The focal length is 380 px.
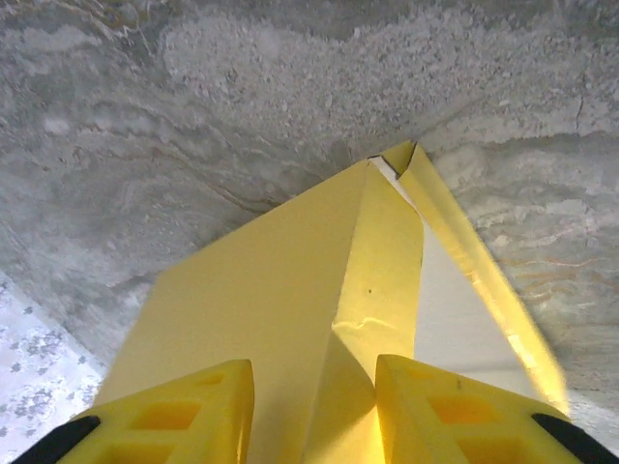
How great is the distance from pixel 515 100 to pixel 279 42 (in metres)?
0.093

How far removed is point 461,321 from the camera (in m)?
0.190

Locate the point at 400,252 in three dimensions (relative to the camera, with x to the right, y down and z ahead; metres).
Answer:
(0.033, 0.007, 0.139)

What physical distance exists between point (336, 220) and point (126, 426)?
9.2 cm

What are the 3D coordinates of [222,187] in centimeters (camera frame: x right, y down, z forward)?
(-5.2, -2.7, 22.4)

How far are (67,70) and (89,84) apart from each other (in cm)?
1.8

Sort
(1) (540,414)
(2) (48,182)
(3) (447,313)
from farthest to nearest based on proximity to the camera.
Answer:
(2) (48,182) > (3) (447,313) > (1) (540,414)

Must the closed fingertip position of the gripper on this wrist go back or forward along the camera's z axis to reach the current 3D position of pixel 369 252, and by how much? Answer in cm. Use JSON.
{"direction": "forward", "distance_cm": 3.2}

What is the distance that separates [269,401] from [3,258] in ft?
1.993

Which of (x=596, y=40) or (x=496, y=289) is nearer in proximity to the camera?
(x=596, y=40)

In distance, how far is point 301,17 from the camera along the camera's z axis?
145mm

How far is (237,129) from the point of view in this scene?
0.193 metres

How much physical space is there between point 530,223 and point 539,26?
72 mm

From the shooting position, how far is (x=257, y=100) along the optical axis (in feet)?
0.580

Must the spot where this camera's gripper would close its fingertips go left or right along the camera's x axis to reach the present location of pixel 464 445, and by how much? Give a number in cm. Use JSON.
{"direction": "right", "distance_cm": 2.3}

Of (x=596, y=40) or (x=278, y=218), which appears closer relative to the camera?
(x=596, y=40)

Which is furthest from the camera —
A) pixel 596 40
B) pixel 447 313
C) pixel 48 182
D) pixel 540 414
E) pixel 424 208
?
pixel 48 182

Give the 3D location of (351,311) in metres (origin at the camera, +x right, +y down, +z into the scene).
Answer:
(0.012, 0.023, 0.110)

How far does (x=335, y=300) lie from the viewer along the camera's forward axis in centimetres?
11.0

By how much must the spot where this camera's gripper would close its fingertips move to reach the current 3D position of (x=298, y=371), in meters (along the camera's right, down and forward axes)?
(-0.004, 0.002, 0.009)

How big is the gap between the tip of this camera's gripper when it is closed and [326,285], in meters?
0.031

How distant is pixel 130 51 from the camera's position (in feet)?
0.643

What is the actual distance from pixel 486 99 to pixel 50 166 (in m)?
0.330

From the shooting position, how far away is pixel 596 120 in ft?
0.395

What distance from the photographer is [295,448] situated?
0.087 m

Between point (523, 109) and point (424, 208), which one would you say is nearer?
point (523, 109)

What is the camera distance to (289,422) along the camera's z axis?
9.3 centimetres
